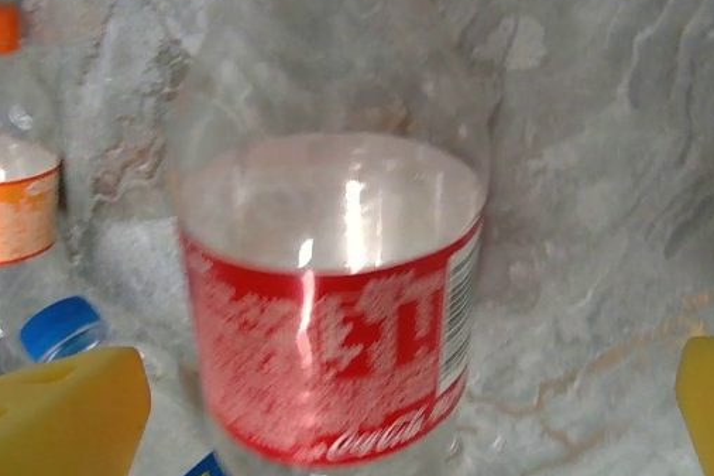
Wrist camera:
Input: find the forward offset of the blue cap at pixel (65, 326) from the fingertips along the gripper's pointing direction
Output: 11.4 centimetres.
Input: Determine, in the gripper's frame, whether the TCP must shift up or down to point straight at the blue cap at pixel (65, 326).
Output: Down.
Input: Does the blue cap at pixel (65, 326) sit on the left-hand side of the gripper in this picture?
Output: Yes.
